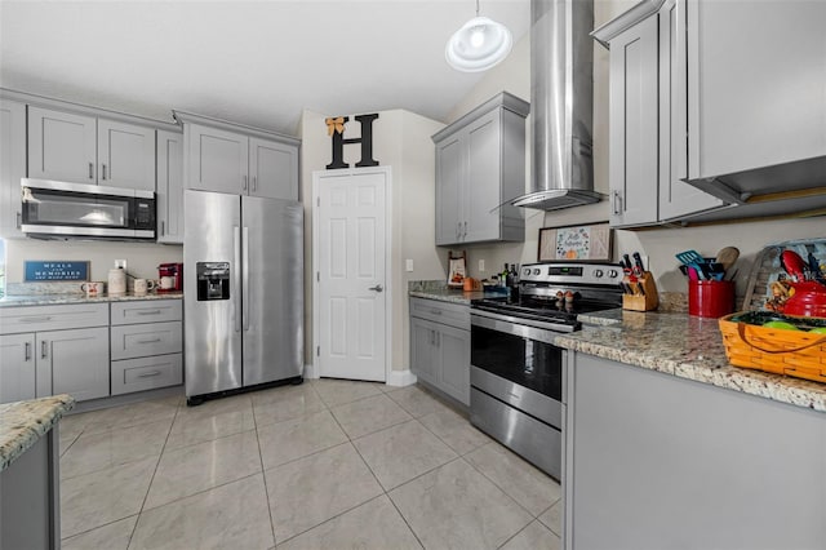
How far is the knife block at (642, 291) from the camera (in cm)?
171.0
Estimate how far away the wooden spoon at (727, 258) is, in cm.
152.3
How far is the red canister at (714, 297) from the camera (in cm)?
148.0
